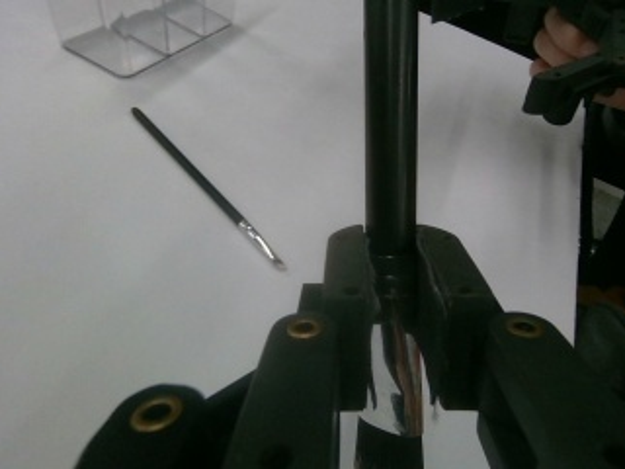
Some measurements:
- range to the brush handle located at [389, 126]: 0.08 m
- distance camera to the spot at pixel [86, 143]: 0.26 m
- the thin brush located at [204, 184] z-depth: 0.26 m
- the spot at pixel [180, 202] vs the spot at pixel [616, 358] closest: The spot at pixel [180, 202]
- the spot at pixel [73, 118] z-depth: 0.27 m
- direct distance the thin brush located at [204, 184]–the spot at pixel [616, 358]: 0.33 m
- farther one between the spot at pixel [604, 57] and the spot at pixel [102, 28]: The spot at pixel [102, 28]
